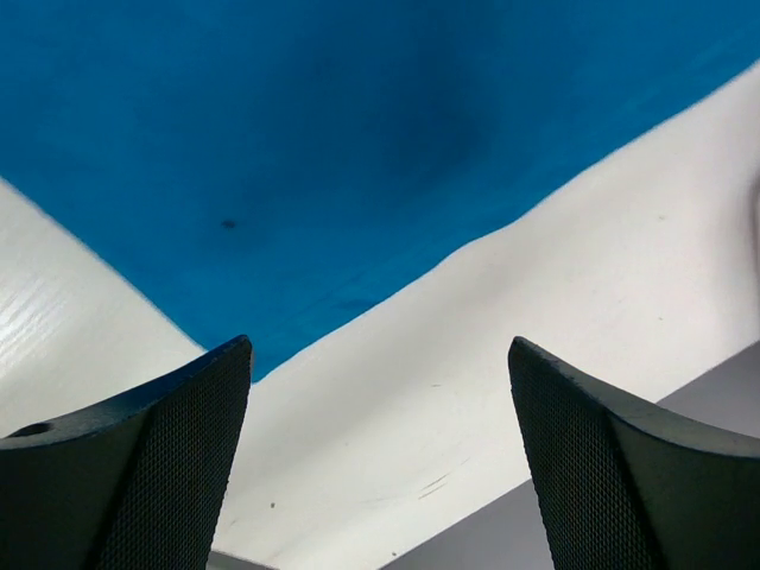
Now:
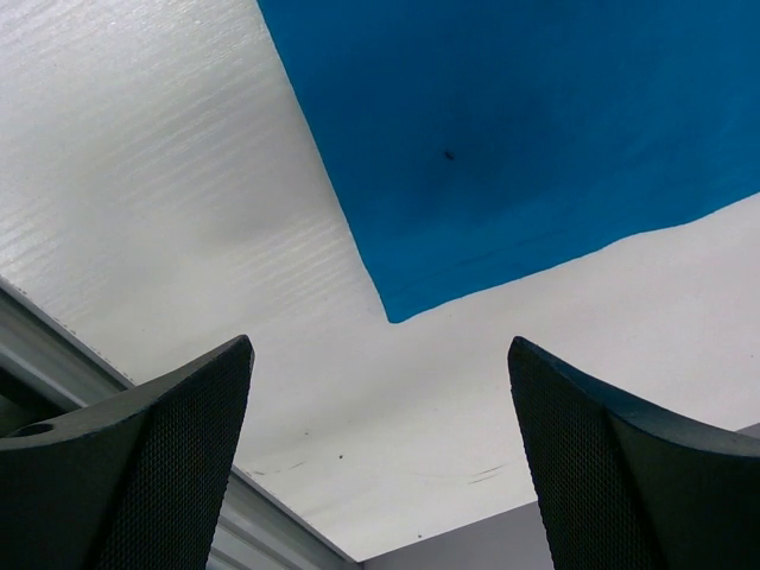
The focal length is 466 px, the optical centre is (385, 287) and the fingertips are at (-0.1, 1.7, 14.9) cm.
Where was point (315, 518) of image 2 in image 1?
[279, 561]
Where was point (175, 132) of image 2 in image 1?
out of view
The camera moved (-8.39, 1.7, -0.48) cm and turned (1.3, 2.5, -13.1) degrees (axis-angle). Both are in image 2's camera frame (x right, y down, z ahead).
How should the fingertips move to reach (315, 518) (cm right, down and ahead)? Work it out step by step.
In image 1: (279, 561)
Lens distortion: small
Corrected for the turn = (279, 561) rotated by (-1.3, -2.5, 13.1) degrees = (193, 545)
Disparity in x = 193 - 315 = -122 px
Pixels from centre = 193 - 385 = -192 px
Depth = (focal length * move right - pixels from centre * move ahead) / disparity = (466 * (-8.39) - (-192) * (-0.48)) / (-122) = (-3909.74 - 92.16) / (-122) = -4001.9 / (-122) = 32.8 cm
Right of the camera ~ -5.0 cm
Down from the camera ~ 16.4 cm
Offset = (right, down, depth) - fingertips = (-5.0, 16.4, 32.8) - (-0.1, 1.7, 14.9) = (-4.9, 14.7, 17.9) cm
Between the fingers? no
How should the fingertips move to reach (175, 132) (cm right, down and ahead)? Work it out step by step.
In image 1: out of view, so can't triangulate
Depth by eye ~ 15.7 cm
Right of the camera = (x - centre x) * depth / focal length = (175 - 385) * 15.7 / 466 = -7.1 cm
Down from the camera = (y - centre y) * depth / focal length = (132 - 287) * 15.7 / 466 = -5.2 cm
Offset = (right, down, depth) - fingertips = (-7.1, -5.2, 15.7) - (-0.1, 1.7, 14.9) = (-7.0, -6.9, 0.8) cm
Between the fingers? no
